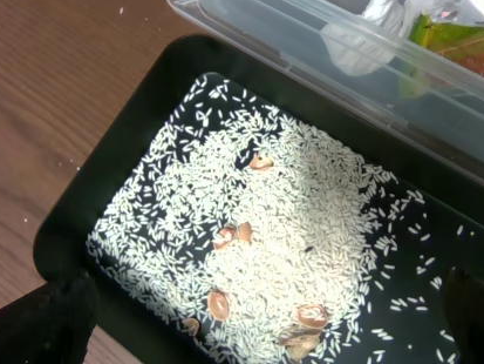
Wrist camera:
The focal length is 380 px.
### Straight-line distance, gripper fingertips to the black tray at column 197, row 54?
21.1 centimetres

